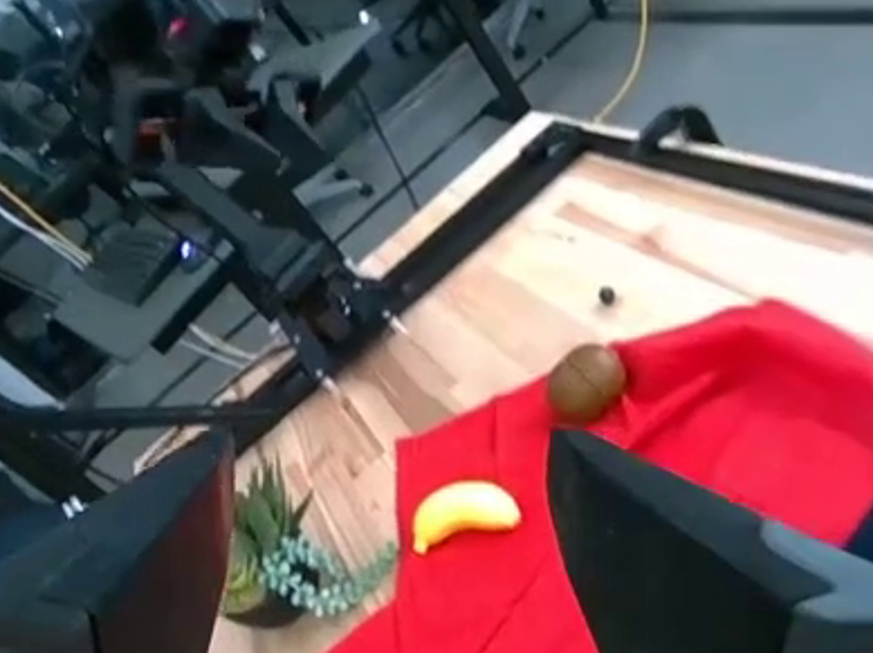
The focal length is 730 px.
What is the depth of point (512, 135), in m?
0.999
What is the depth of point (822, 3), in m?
2.205
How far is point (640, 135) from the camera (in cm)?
76.6
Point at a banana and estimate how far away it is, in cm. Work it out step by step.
Pixel: (467, 508)
Opposite edges: (414, 524), (509, 498)
Size in pixels = sqrt((509 - 414)**2 + (524 - 498)**2) = 98 px
Actual size ~ 8.2 cm
Distance = focal length * actual size / size in pixels = 730 * 8.2 / 98 = 61.1 cm
